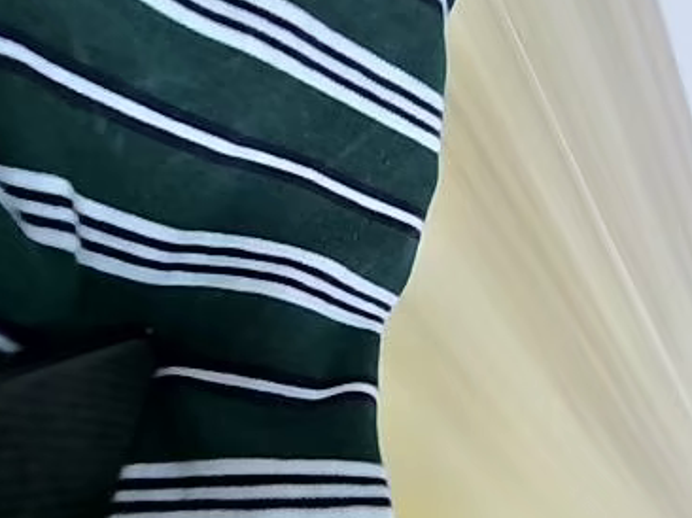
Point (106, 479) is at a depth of 8 cm.
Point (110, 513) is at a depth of 9 cm.
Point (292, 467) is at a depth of 11 cm.
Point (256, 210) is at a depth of 11 cm.
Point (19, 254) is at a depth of 9 cm.
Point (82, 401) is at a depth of 8 cm.
